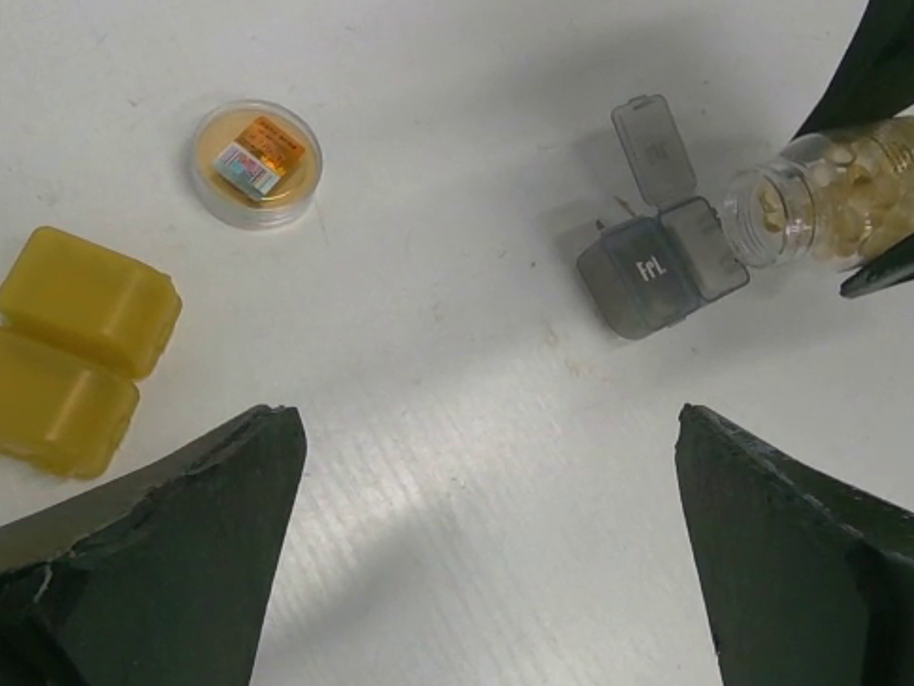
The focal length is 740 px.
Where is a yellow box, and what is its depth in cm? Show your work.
Pixel: (23, 400)
Edges: (14, 456), (56, 349)
Size in the image = sqrt((56 - 14)^2 + (456 - 349)^2) = 115 px
Actual size ≈ 2.7 cm
Distance from the camera = focal length * actual size / size in the image = 740 * 2.7 / 115 = 17.4 cm
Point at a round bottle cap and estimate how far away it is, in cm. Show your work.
Pixel: (253, 155)
Edges: (191, 164), (321, 164)
Size in the image = 321 - 191 = 130 px
Actual size ≈ 3.9 cm
Distance from the camera = focal length * actual size / size in the image = 740 * 3.9 / 130 = 22.2 cm
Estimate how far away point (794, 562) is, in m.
0.091
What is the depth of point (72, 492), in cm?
19.5
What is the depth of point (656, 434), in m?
0.267
